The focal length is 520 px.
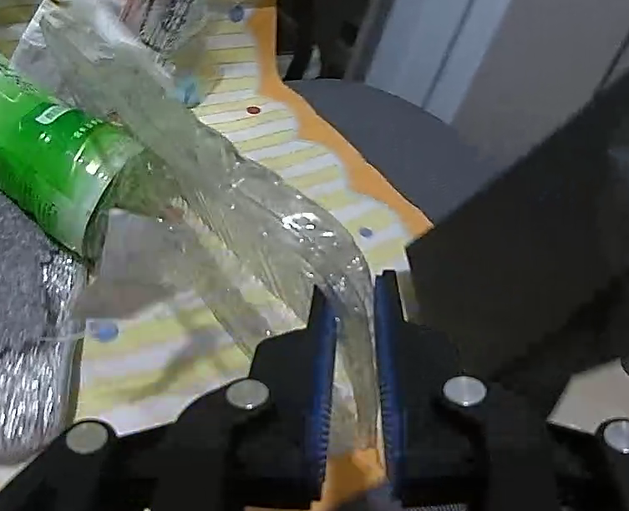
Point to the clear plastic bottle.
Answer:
(261, 218)

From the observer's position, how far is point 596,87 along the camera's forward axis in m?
0.917

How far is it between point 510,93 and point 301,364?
739 mm

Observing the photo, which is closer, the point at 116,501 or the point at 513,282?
the point at 116,501

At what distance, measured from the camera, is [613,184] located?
0.554ft

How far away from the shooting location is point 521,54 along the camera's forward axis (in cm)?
65.0

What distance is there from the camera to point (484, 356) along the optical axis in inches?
7.83

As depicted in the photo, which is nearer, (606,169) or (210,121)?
(606,169)

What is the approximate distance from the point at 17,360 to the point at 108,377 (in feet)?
0.145

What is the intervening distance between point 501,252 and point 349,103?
0.921ft

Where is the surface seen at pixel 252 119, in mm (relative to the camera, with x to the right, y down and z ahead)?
(-51, -109, 406)

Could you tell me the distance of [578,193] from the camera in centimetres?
18.0

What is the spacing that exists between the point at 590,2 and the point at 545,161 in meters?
0.655

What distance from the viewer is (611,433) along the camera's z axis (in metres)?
0.069

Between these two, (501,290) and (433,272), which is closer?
(501,290)

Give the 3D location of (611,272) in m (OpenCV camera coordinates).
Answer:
(0.105, 0.010, 0.162)

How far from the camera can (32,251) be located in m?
0.230

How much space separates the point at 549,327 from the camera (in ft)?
0.583
